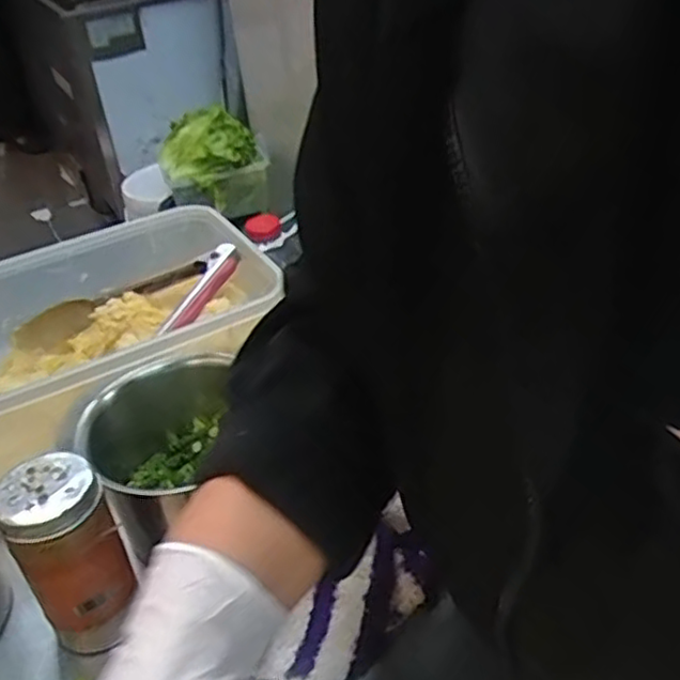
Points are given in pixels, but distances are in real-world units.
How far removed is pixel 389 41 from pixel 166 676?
25.6 centimetres

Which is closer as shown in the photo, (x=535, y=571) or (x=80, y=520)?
(x=535, y=571)

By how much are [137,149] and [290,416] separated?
1953 millimetres

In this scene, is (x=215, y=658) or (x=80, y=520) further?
(x=80, y=520)

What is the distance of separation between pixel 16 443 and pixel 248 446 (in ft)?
0.932

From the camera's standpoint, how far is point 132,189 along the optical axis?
2.126 metres

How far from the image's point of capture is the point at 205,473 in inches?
12.96

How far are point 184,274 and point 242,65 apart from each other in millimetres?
1164

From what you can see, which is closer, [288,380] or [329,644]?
[288,380]

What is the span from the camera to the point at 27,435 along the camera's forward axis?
0.534m

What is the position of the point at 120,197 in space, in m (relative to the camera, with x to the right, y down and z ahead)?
(-0.632, -0.409, 2.084)

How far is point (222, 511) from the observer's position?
1.007 ft

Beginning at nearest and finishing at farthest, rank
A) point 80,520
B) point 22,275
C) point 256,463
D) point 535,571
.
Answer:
point 535,571 < point 256,463 < point 80,520 < point 22,275

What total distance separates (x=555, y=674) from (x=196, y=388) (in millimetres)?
380

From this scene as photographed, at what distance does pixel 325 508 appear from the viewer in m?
0.314

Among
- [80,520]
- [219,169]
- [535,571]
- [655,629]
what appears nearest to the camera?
[655,629]

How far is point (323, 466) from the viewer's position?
31.3cm

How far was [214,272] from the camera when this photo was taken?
0.621 metres

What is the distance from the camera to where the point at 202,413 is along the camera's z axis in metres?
0.569

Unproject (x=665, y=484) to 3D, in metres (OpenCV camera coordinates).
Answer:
(0.078, 0.035, 0.174)

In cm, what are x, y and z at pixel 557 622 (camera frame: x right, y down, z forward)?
(6.3, 8.2, 21.0)

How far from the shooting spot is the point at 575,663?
21.2cm
